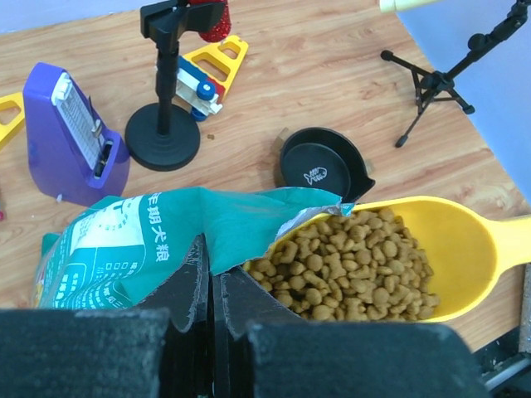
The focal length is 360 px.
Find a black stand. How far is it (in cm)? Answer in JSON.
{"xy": [436, 82], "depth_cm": 58.2}
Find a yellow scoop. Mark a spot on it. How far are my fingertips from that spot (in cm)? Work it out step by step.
Where the fingertips would meet: at (211, 244), depth ≈ 14.9 cm
Yellow scoop: at (475, 246), depth ≈ 17.0 cm
Forward = object depth − fingertip depth = 17.0 − 14.9 = 2.1 cm
Right of the fingertips ≈ 12.6 cm
Down from the fingertips ≈ 0.4 cm
Straight-line distance = √(forward² + right² + down²) = √(2.1² + 12.6² + 0.4²) = 12.8 cm
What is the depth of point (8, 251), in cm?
44.5
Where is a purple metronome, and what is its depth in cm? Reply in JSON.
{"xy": [77, 149], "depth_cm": 37.8}
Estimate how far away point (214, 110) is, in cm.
52.7
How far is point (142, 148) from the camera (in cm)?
50.6
